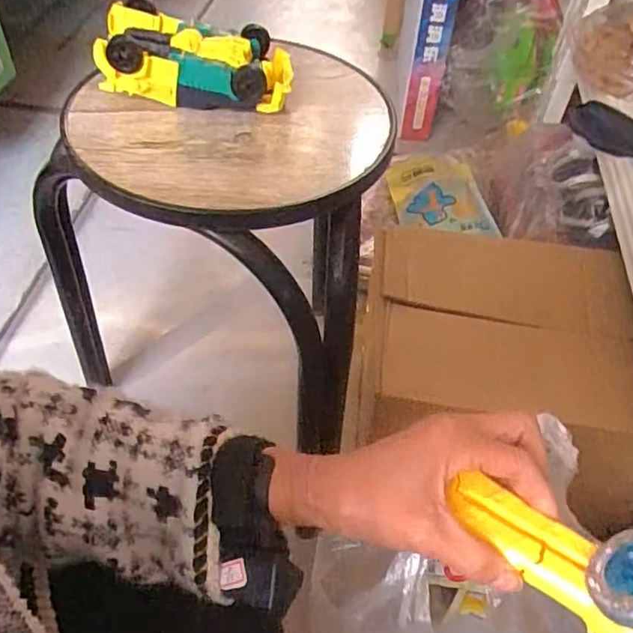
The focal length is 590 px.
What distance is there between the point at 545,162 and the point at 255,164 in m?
0.54

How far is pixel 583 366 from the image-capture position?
2.014 feet

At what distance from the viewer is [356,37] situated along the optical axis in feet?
5.06

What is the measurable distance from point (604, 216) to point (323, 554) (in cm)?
55.7

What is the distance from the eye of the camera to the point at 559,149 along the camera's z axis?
0.84 metres

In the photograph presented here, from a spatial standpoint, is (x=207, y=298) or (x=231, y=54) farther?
(x=207, y=298)

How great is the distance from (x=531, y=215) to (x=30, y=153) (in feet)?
3.08

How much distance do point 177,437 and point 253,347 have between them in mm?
568

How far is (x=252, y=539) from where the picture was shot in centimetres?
31.7

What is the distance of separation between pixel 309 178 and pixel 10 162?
0.94m

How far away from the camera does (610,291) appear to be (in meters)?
0.66

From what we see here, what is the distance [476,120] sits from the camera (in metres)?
1.35

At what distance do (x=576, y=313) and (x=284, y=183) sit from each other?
1.224 ft

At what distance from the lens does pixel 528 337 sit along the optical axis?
640 mm

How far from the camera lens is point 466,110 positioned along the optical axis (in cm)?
130.9

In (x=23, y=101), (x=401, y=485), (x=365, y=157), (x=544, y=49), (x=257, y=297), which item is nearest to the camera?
(x=401, y=485)

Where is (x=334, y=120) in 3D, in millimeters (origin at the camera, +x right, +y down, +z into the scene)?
(15, -166, 523)

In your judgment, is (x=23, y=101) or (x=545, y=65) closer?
(x=545, y=65)

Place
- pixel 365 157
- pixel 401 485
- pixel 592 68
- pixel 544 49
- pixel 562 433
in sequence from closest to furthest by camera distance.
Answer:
pixel 401 485 → pixel 562 433 → pixel 365 157 → pixel 592 68 → pixel 544 49

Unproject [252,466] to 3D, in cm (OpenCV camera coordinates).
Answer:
(-3.6, 8.4, 32.0)

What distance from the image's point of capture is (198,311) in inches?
38.24

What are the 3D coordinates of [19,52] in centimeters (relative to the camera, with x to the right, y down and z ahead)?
(-62.3, -55.0, 126.1)

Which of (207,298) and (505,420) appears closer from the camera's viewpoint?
(505,420)
